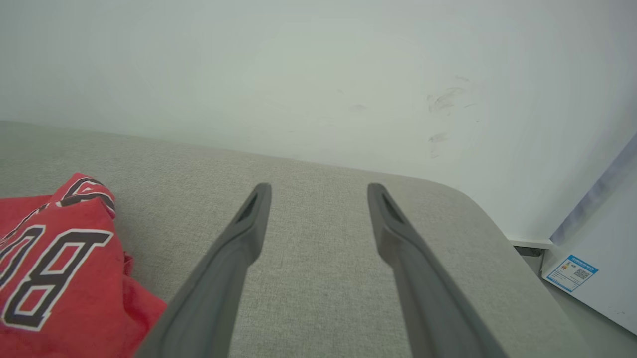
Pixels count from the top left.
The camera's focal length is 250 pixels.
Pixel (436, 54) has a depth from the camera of 0.511 m.
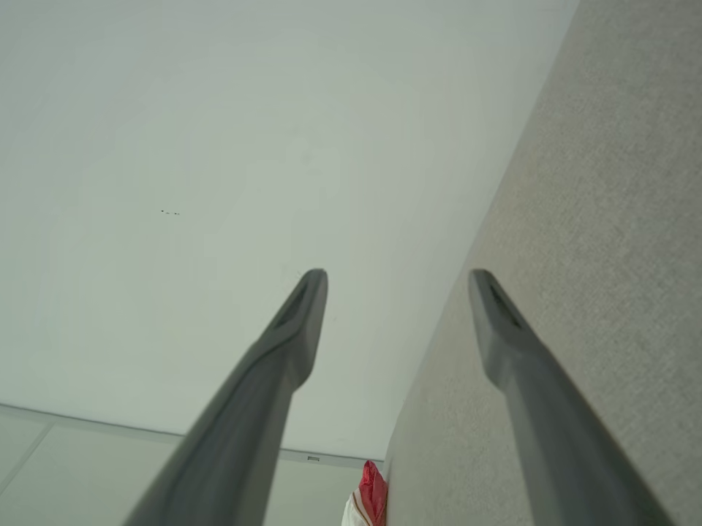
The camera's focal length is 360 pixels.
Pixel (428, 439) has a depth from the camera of 0.444 m.
